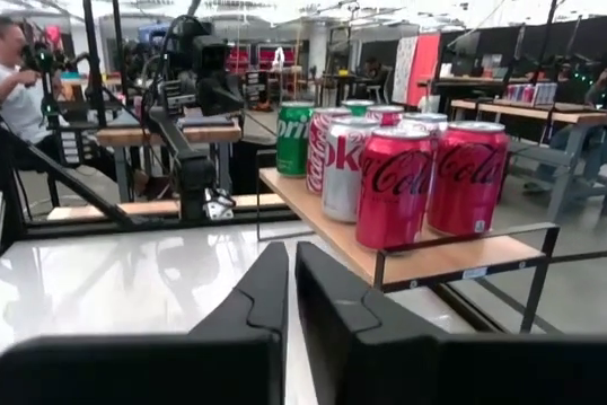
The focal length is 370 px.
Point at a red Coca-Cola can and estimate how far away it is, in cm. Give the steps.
Position in the image: (396, 163)
Edge pixels: (361, 186), (427, 191)
Size in pixels = sqrt((427 - 361)^2 + (191 - 186)^2) = 66 px
True size ≈ 6.1 cm
Depth = focal length * true size / size in pixels = 370 * 6.1 / 66 = 34.2 cm
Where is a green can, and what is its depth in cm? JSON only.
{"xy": [359, 106], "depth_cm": 58.9}
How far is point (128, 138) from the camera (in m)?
2.12
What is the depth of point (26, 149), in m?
0.69
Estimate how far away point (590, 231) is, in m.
2.65
